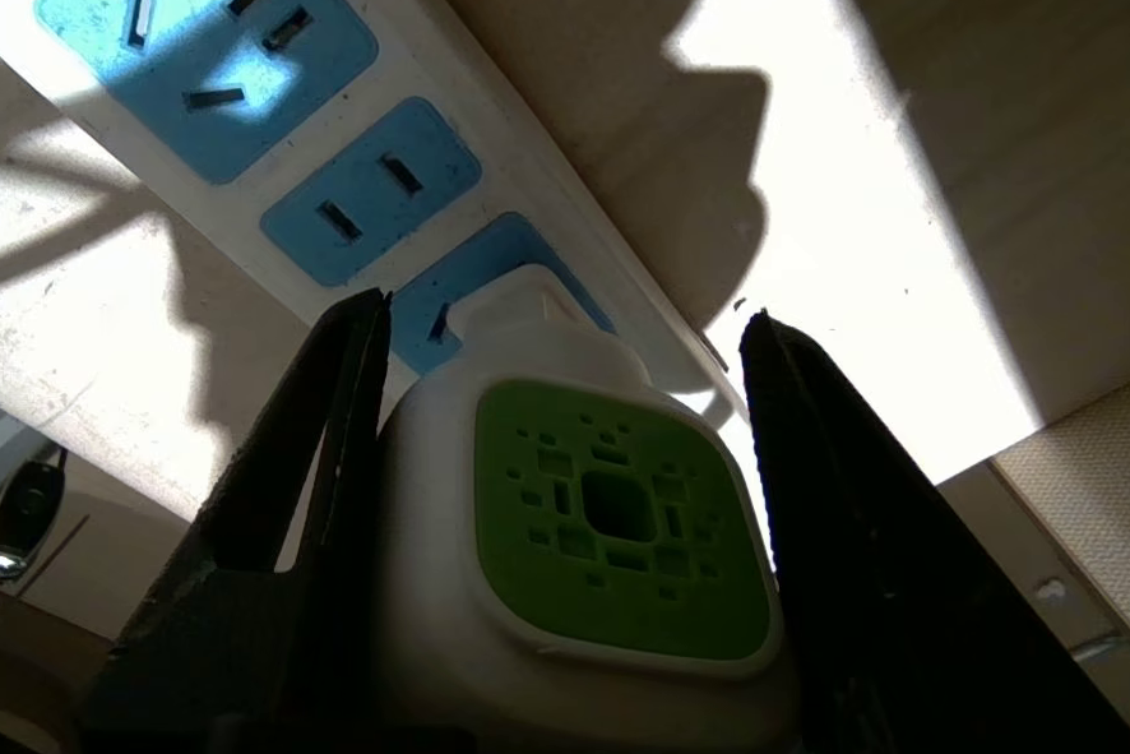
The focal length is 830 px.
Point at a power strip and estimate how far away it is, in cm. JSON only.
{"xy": [374, 194], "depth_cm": 13.3}
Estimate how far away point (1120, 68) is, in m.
0.169
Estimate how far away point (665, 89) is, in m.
0.159
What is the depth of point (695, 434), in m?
0.099
